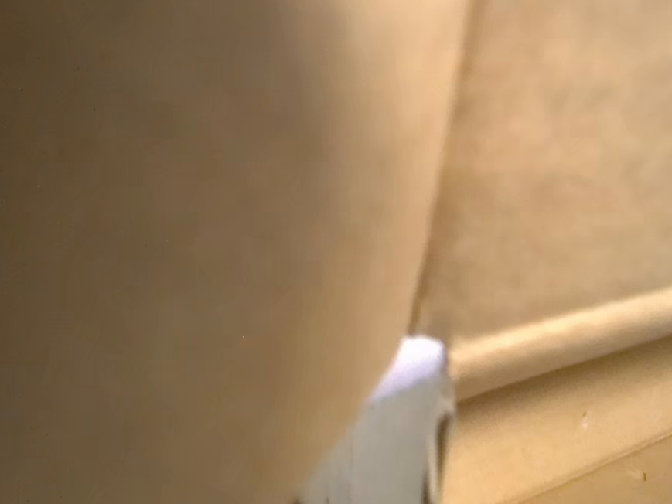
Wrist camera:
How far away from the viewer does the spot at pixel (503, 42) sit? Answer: Approximately 0.045 m.
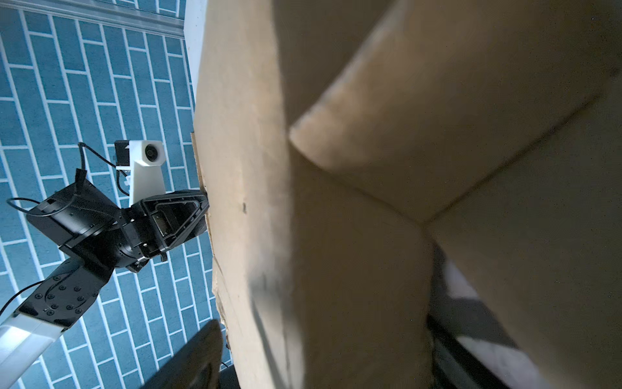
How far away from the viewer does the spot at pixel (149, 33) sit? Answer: Approximately 0.575 m.
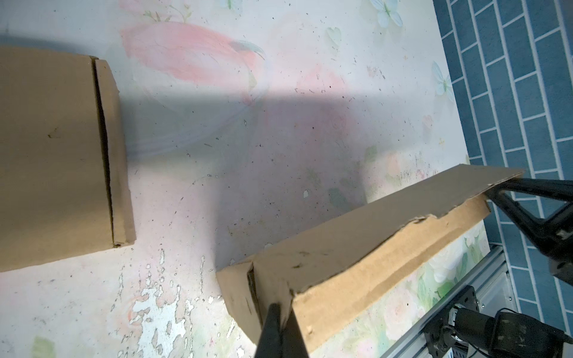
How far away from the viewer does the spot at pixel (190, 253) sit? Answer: Approximately 0.249 m.
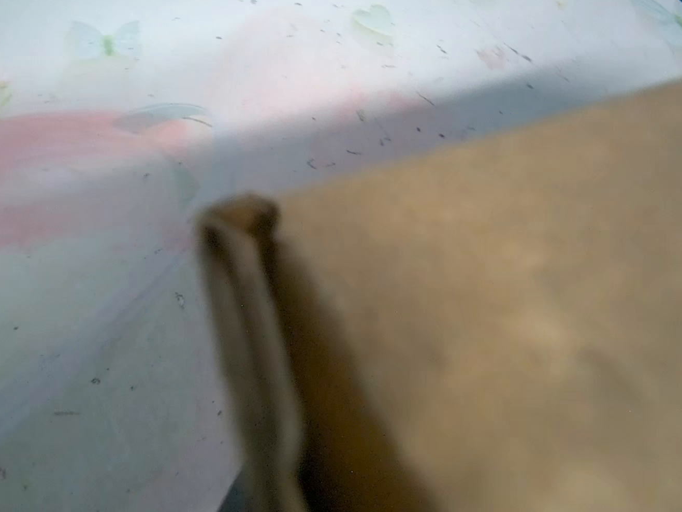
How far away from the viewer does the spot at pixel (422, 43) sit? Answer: Approximately 0.293 m.
